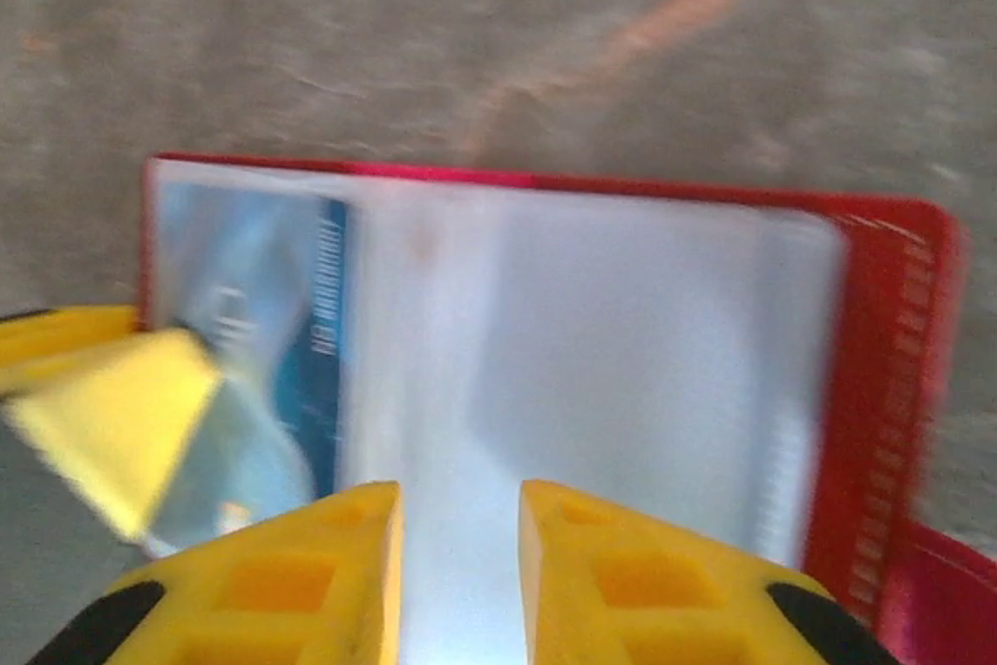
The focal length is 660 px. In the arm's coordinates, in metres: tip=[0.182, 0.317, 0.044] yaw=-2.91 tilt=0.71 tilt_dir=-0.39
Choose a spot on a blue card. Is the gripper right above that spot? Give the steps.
Blue card: pixel (260, 296)
Where the gripper would land: (532, 470)
Error right in the image ≈ -0.059 m
Error up in the image ≈ 0.025 m
Image right, in the arm's axes = (cos(yaw), sin(yaw)) = (cos(-2.91), sin(-2.91)) = (-0.973, -0.230)
Image up, in the arm's axes = (-sin(yaw), cos(yaw)) = (0.230, -0.973)
Move = error right · image right + error up · image up = -0.059 · (-0.973, -0.230) + 0.025 · (0.230, -0.973) = (0.063, -0.011) m
Target = tip + move = (0.182, 0.317) + (0.063, -0.011) = (0.245, 0.306) m
Distance to move = √(0.063² + (-0.011)²) = 0.064 m
Lined up (within 0.02 m)? 0.064 ≥ 0.02, so no
